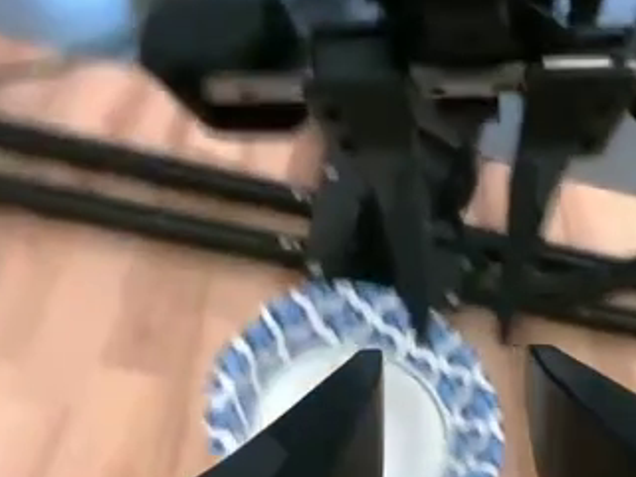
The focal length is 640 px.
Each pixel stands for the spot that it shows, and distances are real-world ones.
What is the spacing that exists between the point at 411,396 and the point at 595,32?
12.12 inches

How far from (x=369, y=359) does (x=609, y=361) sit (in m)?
0.457

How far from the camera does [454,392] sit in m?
0.420

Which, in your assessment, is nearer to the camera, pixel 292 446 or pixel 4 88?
pixel 292 446

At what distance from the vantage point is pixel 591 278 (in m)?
0.477

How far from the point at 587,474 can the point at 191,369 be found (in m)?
0.377

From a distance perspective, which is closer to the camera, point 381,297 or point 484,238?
point 381,297

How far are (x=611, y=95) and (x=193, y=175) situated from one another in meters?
0.392

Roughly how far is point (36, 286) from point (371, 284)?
22.6cm

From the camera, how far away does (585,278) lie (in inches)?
18.88

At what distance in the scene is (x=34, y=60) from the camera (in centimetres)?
59.5

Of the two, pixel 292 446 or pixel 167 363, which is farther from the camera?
pixel 167 363

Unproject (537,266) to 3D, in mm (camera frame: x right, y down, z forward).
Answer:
(185, 23, 520)

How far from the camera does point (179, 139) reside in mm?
561

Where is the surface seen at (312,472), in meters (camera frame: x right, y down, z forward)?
(0.000, 0.023, 0.063)

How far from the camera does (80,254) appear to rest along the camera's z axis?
1.554ft

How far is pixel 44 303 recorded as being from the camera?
443mm

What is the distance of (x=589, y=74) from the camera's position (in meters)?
0.167

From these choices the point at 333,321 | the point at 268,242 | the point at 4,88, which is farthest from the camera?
the point at 4,88

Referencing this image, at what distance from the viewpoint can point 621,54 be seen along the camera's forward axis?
175 millimetres

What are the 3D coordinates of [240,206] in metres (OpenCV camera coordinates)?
(-0.059, -0.025, 0.520)

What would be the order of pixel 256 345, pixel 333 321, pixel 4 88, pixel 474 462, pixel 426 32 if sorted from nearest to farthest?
pixel 426 32, pixel 474 462, pixel 256 345, pixel 333 321, pixel 4 88

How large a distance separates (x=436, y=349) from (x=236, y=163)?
0.233 m
